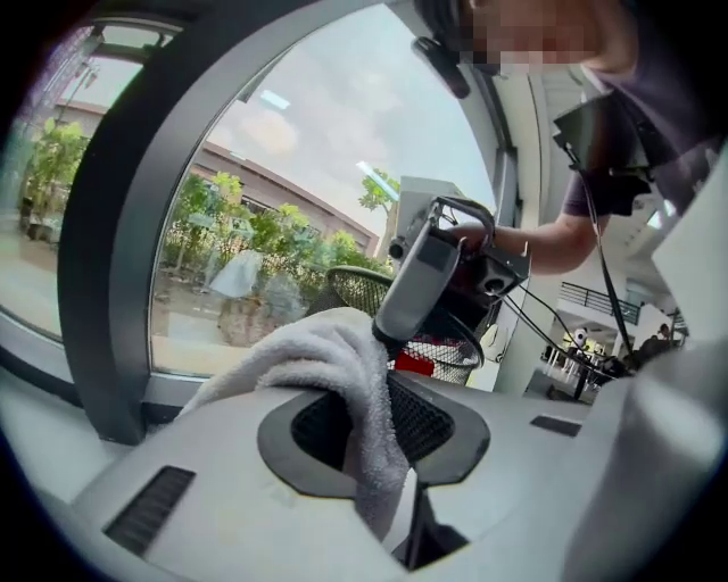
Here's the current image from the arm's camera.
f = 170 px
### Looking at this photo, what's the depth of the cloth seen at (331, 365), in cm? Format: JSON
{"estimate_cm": 7.7}

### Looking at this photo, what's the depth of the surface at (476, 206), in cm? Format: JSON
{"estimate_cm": 12.6}

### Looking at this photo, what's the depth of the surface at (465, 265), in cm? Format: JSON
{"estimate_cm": 14.5}

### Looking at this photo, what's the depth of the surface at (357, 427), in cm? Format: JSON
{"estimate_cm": 7.7}

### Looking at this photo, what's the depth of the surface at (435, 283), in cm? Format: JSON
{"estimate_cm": 10.0}

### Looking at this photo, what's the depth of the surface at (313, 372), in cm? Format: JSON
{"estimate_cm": 7.1}

